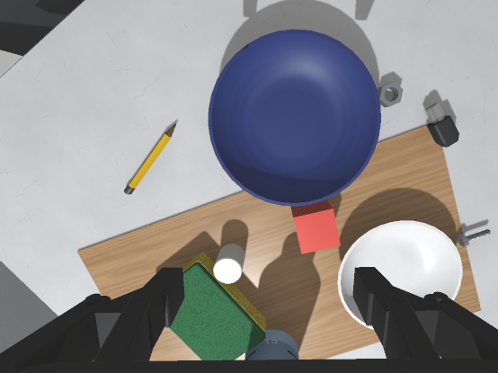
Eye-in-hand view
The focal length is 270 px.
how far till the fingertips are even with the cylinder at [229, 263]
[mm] 122 mm
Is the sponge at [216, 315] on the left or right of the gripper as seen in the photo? left
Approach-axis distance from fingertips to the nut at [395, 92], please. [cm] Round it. 15 cm
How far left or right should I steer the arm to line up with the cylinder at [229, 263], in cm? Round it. 4 cm to the left
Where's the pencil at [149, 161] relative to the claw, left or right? left
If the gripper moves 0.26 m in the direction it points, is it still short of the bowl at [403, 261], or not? no
